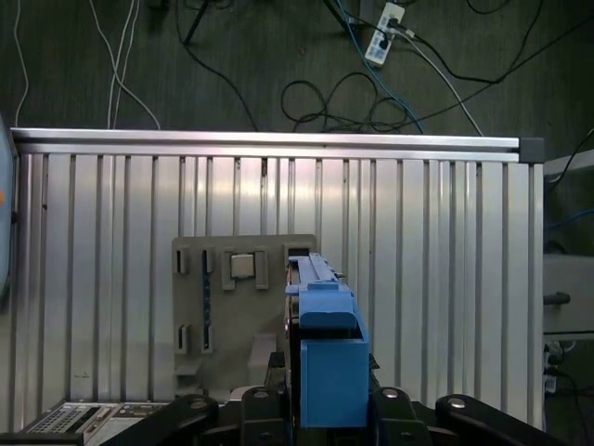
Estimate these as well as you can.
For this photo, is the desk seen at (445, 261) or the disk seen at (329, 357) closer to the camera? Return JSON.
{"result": "disk"}

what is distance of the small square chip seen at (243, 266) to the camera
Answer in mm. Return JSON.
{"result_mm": 520}

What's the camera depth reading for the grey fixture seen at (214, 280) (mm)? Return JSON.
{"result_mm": 523}

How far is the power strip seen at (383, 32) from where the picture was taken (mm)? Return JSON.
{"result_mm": 1374}

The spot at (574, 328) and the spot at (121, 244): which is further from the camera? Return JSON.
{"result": "spot at (574, 328)"}

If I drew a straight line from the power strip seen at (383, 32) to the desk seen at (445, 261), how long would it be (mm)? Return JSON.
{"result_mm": 1145}

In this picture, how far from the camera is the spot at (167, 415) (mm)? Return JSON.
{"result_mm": 100}

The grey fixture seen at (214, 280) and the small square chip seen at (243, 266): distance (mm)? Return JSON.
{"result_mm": 46}

